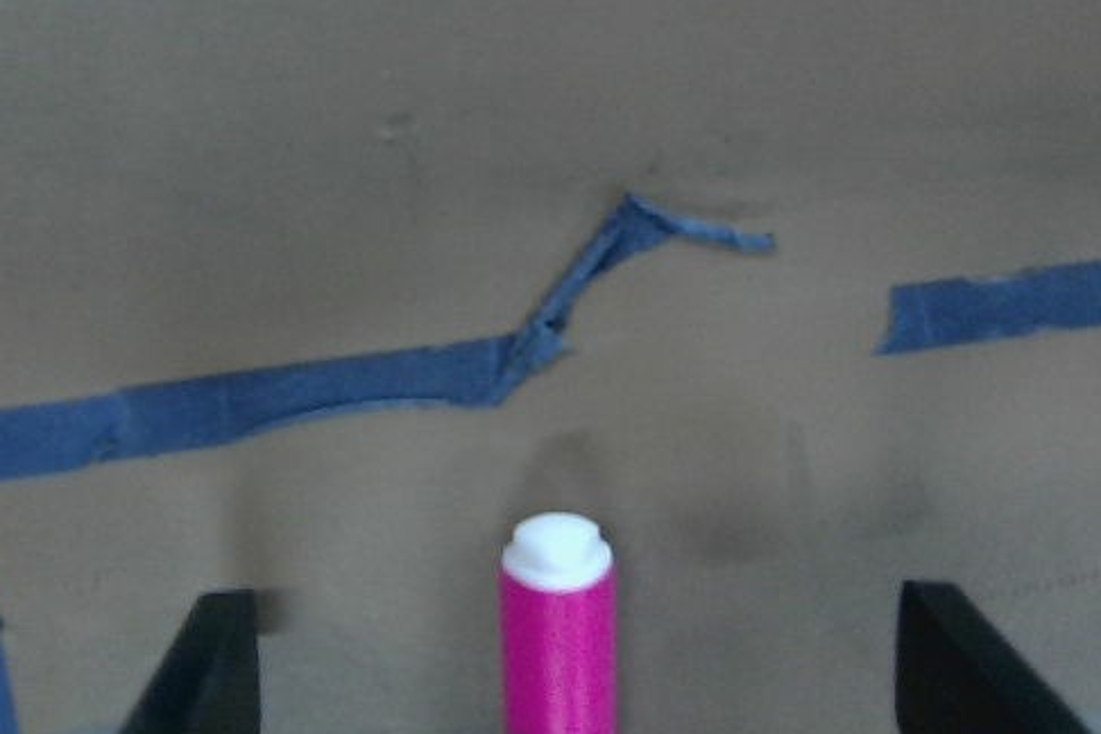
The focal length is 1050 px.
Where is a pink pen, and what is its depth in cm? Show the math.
Location: (558, 651)
Edge pixels: (501, 644), (617, 644)
Size in the image = 617 − 501 = 116 px
Real size ≈ 1.6 cm
Distance = focal length × real size ÷ size in the image = 1050 × 1.6 ÷ 116 = 14.5 cm
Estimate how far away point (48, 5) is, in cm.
13.5
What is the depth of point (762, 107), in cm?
14.7
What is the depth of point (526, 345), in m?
0.148
